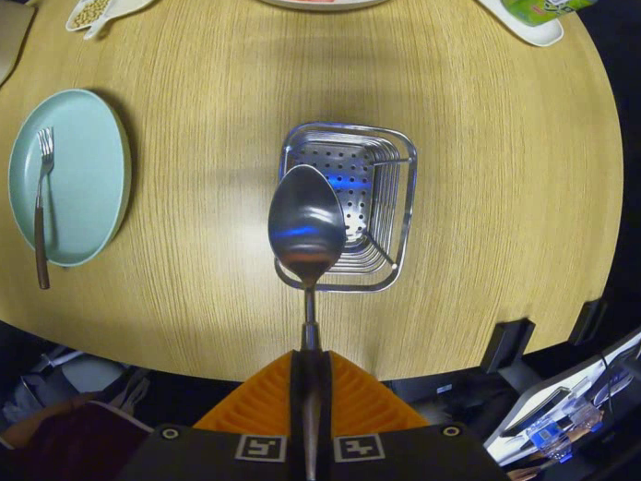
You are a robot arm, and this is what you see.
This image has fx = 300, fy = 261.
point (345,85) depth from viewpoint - 23.4 cm
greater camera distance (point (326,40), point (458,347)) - Point (458,347)
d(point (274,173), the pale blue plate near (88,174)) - 20.2 cm
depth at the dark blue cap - Not in the image
